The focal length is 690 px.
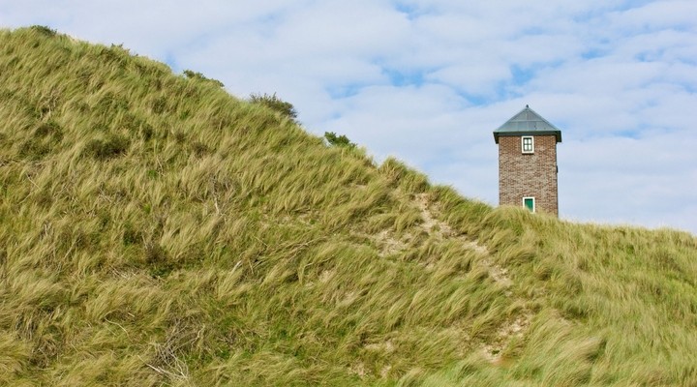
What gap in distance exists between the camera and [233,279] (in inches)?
369

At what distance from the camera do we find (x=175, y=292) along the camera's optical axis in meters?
9.00

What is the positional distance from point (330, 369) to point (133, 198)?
14.5ft

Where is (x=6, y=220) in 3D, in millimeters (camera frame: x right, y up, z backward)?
(-4855, -378, -9852)

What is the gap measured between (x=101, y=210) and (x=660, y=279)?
1124cm

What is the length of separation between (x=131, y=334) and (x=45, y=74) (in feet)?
25.2

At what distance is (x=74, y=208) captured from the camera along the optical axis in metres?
10.3

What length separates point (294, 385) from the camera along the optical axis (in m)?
8.02

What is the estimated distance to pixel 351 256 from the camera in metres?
10.2

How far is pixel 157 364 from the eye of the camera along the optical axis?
7883 mm

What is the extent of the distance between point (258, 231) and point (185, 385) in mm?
3349

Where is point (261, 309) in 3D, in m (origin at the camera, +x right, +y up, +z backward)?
(-1.13, -1.51, -9.09)

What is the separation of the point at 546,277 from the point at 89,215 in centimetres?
701

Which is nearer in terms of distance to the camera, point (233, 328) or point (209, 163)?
point (233, 328)

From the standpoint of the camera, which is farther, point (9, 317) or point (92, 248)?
point (92, 248)

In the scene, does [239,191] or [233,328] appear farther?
[239,191]

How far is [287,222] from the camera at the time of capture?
11.0 m

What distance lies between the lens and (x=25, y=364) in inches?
299

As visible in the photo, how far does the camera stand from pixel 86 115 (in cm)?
1263

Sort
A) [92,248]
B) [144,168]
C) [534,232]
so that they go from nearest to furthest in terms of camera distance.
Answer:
[92,248]
[144,168]
[534,232]

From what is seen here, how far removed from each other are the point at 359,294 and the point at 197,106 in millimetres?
6316

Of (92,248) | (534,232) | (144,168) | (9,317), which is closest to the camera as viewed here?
(9,317)

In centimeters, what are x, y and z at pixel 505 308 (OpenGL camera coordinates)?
(219, -160, -969)
